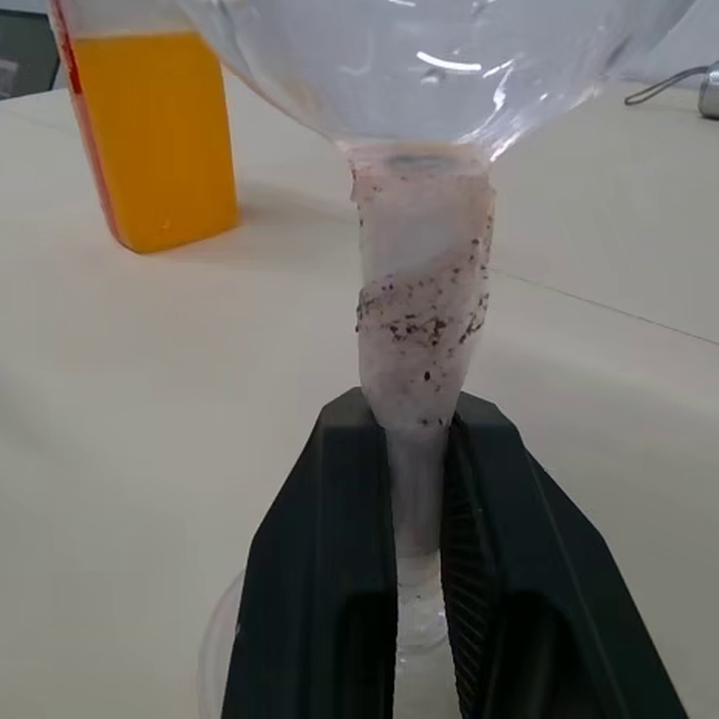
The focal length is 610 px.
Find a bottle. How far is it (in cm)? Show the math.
Location: (146, 78)
Edge pixels: (77, 120), (221, 85)
Size in the image = √((221 − 77)² + (120 − 85)²) = 148 px
True size ≈ 6.2 cm
Distance = focal length × true size / size in the image = 610 × 6.2 / 148 = 25.6 cm
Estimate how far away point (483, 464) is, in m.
0.070
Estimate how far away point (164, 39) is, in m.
0.242
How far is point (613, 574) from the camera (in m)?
0.062
